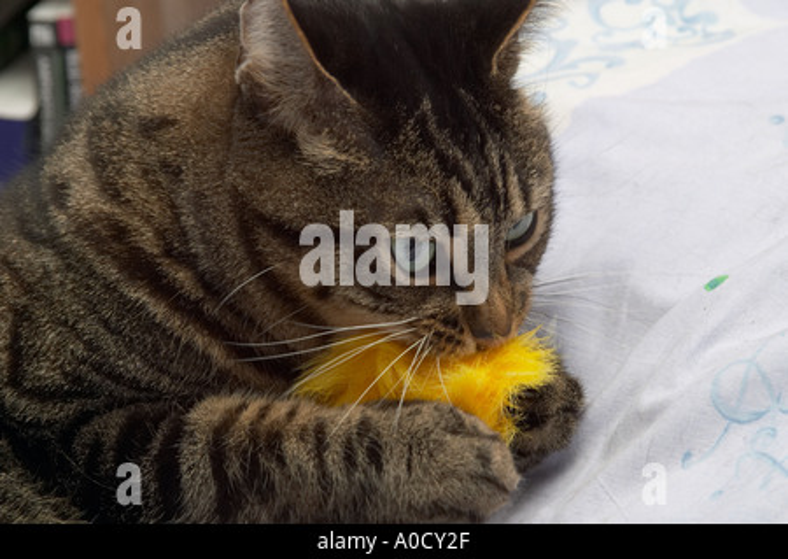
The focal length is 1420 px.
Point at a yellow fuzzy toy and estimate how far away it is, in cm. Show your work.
Position in the image: (431, 377)
Edge pixels: (305, 374), (547, 381)
Size in the image = sqrt((547 - 305)^2 + (381 - 374)^2) = 242 px
True size: about 8.5 cm
Distance from the camera = focal length * true size / size in the image = 1420 * 8.5 / 242 = 49.9 cm
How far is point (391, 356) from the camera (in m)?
0.503
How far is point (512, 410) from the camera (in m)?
0.509
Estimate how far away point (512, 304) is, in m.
0.502
